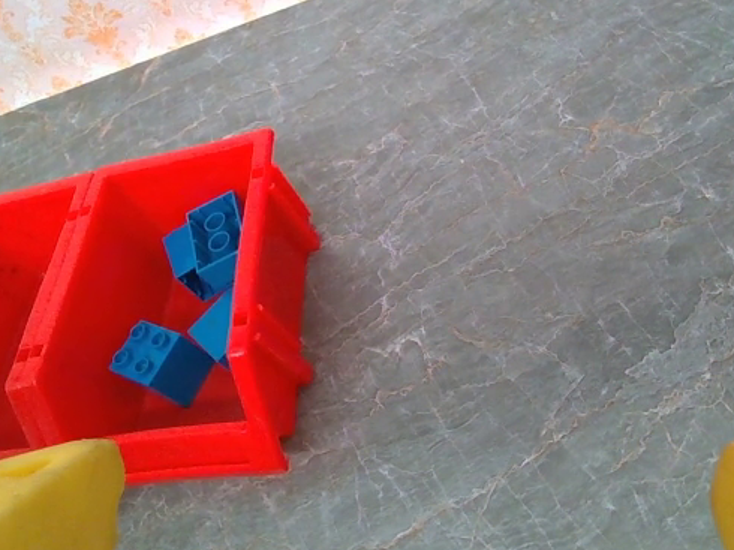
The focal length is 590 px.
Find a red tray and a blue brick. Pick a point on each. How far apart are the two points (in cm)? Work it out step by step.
Red tray: at (27, 246), depth: about 40.2 cm
Blue brick: at (158, 358), depth: about 31.6 cm
Difference across the image: about 14.3 cm
Depth difference = 40.2 - 31.6 = 8.6 cm
Distance = sqrt(difference across the image^2 + depth difference^2) = sqrt(14.3^2 + 8.6^2) = 16.7 cm
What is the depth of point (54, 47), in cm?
56.8
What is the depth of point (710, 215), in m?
0.319
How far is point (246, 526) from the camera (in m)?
0.297
